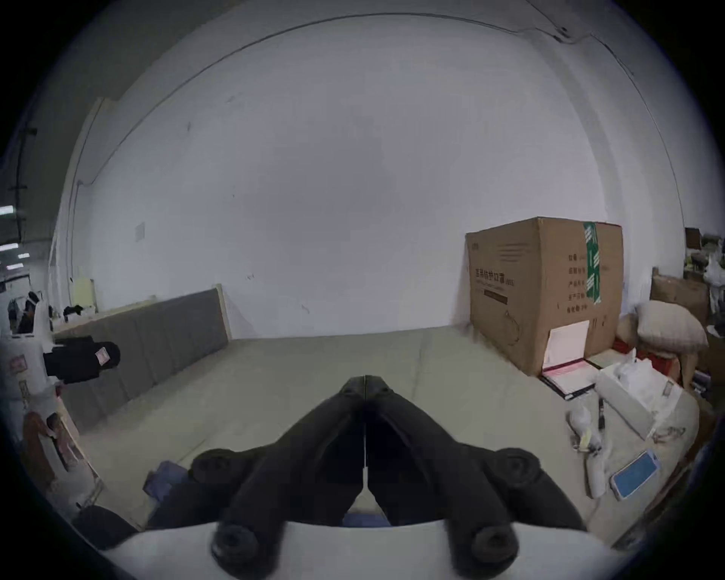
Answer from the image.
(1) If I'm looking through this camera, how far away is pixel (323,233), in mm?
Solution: 1121
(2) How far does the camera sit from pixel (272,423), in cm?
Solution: 47.8
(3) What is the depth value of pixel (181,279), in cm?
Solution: 126.5
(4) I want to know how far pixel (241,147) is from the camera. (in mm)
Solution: 1078
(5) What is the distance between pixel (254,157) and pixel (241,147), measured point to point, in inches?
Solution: 6.5
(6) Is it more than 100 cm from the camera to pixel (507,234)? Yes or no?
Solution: No.
